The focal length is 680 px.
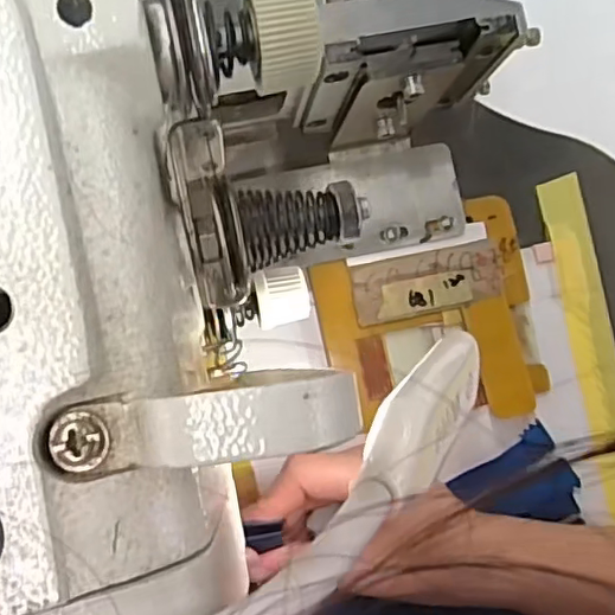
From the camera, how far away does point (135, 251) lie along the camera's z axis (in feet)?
0.36

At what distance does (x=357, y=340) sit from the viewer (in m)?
0.36

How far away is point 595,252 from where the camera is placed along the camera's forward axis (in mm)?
388

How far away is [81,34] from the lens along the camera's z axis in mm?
107

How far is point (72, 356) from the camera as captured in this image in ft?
0.32

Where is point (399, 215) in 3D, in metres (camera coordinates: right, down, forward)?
(0.047, -0.048, 0.365)

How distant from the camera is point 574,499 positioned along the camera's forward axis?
36.9cm

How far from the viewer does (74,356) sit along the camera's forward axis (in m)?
0.10

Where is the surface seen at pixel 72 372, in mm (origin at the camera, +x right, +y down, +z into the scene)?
(-34, 10, 97)

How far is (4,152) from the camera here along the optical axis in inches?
3.93

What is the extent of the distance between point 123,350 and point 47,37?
5.0 cm

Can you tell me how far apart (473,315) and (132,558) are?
290 mm

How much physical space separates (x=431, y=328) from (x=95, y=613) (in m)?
0.28

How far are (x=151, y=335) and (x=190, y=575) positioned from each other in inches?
2.13

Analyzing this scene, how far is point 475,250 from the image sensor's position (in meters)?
0.37

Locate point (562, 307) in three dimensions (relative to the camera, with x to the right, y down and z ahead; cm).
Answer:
(13.8, 0.1, 38.4)

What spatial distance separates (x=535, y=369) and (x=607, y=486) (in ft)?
0.24

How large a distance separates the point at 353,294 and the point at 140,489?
266 millimetres
